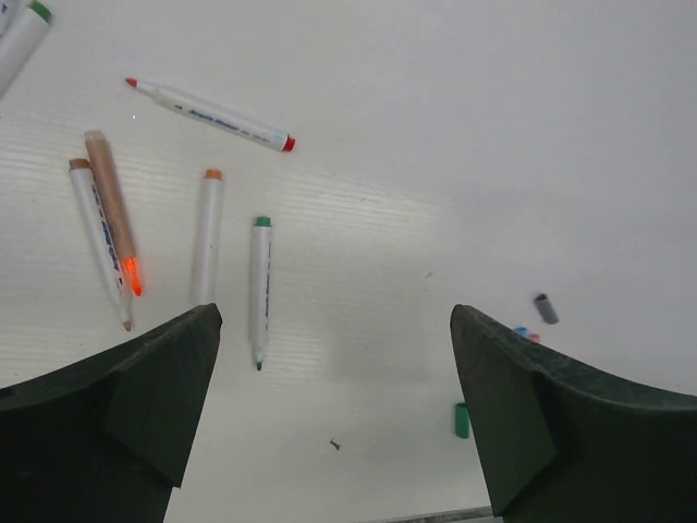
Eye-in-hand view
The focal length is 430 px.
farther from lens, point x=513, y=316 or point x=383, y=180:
point x=513, y=316
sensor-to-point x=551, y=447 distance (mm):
78
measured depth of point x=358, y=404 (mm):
350
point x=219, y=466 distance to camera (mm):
313
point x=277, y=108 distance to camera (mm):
302
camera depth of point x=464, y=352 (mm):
137
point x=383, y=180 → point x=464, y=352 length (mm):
223
